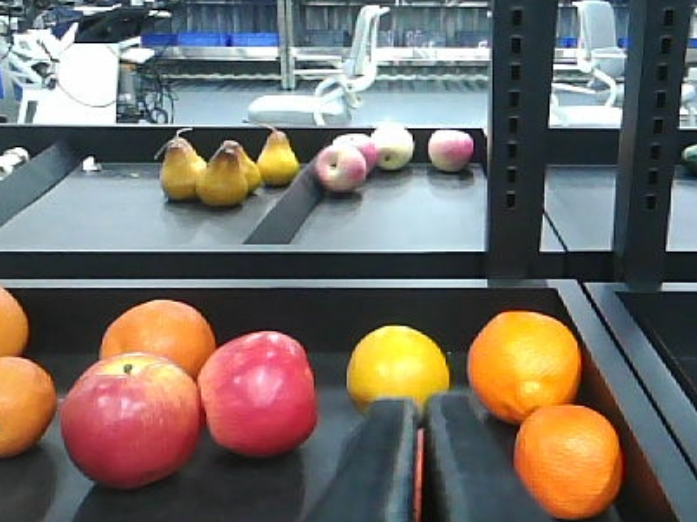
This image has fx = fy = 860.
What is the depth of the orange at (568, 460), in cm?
55.3
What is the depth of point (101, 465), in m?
0.582
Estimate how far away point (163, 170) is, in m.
1.331
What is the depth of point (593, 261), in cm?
91.0
